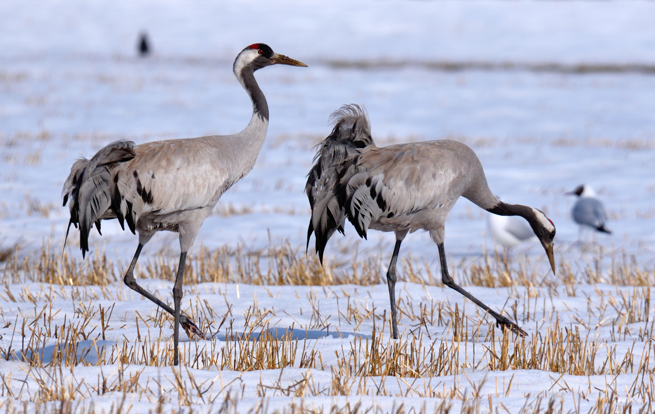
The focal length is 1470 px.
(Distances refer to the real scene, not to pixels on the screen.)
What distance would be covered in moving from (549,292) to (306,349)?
13.5 ft

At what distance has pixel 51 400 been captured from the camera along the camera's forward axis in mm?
5543

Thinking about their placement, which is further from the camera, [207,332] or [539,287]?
[539,287]

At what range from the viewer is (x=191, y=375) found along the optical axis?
5.84 meters

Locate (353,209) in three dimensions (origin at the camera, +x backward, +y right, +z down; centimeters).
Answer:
(-902, 16, 2)

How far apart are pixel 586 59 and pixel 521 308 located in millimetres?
66795

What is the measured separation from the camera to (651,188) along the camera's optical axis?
24.6 m

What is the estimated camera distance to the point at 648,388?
19.9ft

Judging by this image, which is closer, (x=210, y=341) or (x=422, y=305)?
(x=210, y=341)

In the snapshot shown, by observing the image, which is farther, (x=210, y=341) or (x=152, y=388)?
(x=210, y=341)

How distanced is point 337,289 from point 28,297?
2.84 m

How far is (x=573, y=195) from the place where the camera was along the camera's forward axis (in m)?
23.9

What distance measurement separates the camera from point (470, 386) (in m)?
6.45

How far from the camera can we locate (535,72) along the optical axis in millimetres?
66500

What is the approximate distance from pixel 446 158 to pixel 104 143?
2344 centimetres

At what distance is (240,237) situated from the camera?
17250mm

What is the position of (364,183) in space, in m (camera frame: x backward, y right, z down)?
(-9.07, 0.23, -0.14)

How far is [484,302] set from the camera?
36.9 ft

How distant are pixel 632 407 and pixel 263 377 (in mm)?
1684

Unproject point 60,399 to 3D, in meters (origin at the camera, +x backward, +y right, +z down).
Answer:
(-5.53, -1.00, 0.72)

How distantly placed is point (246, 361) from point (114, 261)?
8.35 m

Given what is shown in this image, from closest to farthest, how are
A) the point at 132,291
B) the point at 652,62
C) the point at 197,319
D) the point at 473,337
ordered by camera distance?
the point at 473,337 → the point at 197,319 → the point at 132,291 → the point at 652,62

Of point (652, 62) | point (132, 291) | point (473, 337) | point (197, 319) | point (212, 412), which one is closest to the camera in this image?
point (212, 412)
